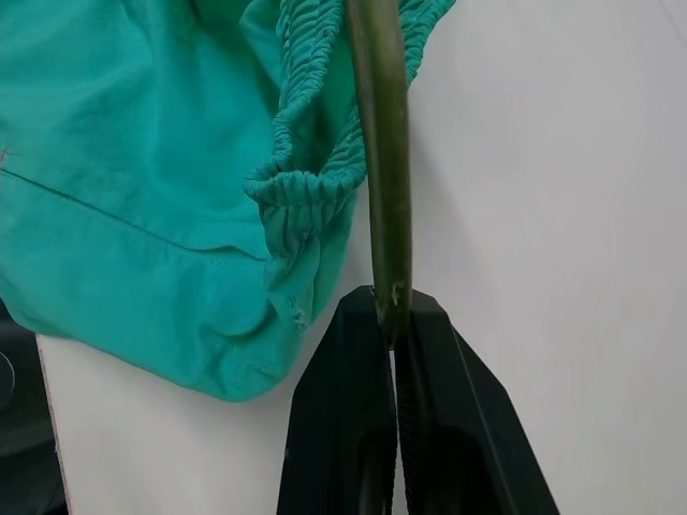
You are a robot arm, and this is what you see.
If I'm looking through this camera, how far away is the point at 219,77?
a) 0.31 meters
b) 0.97 meters
c) 0.55 meters
d) 0.17 meters
d) 0.17 meters
Relative to the point at 394,214, how far back does the point at 551,17 sit?
a) 0.18 meters
b) 0.11 meters
c) 0.05 meters
d) 0.07 meters
a) 0.18 meters
Which one is deeper in the image, the point at 92,157 or the point at 636,486?
a) the point at 92,157
b) the point at 636,486
b) the point at 636,486
